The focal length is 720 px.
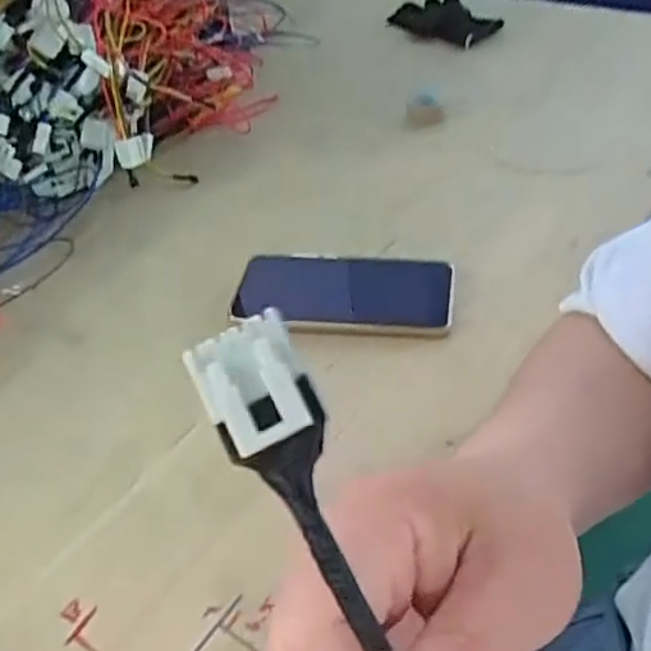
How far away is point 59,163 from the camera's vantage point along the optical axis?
26.21 inches

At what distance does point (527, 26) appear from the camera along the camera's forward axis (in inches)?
35.58

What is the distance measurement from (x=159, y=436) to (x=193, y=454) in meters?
0.031

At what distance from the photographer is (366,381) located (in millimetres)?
479

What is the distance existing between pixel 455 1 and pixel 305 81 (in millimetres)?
274

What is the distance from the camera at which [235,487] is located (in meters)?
0.422

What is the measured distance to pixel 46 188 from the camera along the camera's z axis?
0.684 meters

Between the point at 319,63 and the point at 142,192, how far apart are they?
0.306m

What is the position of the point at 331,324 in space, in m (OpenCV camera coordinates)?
(0.005, -0.001, 0.510)

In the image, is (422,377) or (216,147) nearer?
(422,377)

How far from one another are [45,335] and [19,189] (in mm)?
213

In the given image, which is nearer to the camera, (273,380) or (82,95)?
(273,380)

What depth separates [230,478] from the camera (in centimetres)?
42.5

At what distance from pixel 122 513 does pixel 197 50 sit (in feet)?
1.709

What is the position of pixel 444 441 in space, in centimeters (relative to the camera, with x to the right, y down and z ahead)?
(7.3, 7.1, 43.8)

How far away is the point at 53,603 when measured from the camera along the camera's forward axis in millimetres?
388

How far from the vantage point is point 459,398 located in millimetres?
458

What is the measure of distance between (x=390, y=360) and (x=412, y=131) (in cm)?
33.5

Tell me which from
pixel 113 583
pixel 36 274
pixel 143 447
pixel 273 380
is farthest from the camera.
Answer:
pixel 36 274

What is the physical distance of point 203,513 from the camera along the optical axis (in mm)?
411

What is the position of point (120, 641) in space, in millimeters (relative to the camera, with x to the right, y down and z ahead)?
(-103, 158, 370)

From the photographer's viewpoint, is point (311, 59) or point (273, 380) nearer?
point (273, 380)

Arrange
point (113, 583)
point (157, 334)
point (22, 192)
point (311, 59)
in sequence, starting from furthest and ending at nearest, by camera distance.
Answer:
point (311, 59)
point (22, 192)
point (157, 334)
point (113, 583)
